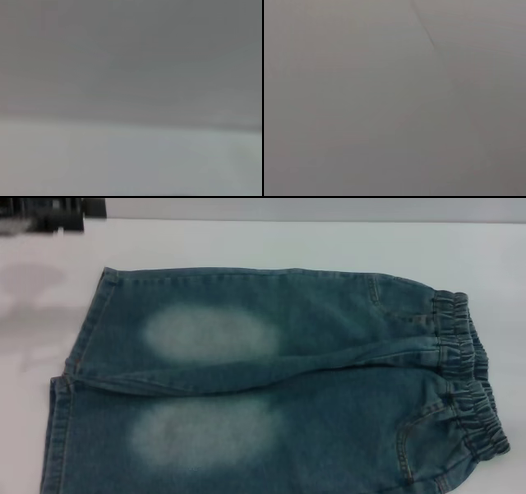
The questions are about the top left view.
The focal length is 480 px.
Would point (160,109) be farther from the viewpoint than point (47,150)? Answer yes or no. Yes
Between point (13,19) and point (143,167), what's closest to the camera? point (13,19)
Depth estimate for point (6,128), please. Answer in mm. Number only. 460
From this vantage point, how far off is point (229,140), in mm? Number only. 740
